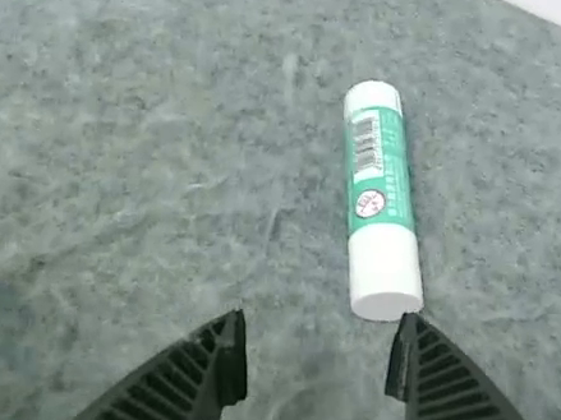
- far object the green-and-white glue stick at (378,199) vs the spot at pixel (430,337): the green-and-white glue stick at (378,199)
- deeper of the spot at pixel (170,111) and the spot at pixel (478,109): the spot at pixel (478,109)
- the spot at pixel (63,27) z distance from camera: 27 centimetres
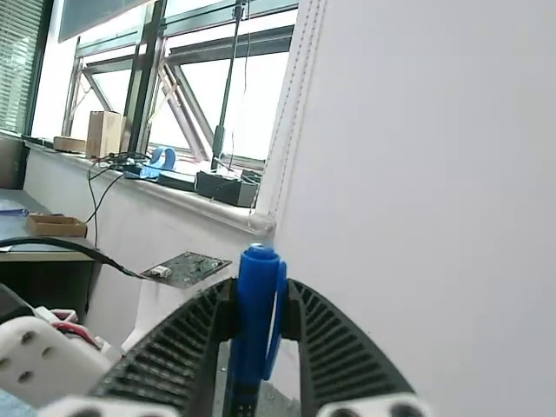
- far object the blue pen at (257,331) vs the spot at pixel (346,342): the blue pen at (257,331)
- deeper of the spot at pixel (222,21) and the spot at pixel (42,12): the spot at pixel (42,12)
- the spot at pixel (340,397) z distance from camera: 8 centimetres
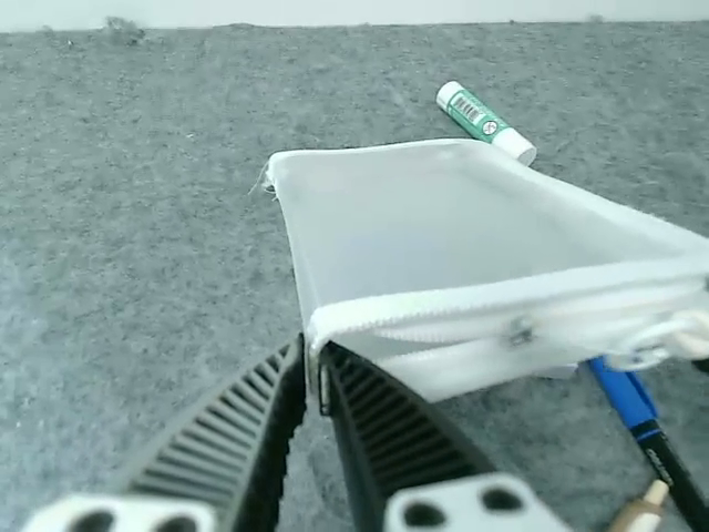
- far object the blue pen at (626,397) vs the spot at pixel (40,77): the spot at pixel (40,77)
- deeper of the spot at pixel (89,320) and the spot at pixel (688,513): the spot at pixel (89,320)
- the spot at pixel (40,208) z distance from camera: 33 centimetres
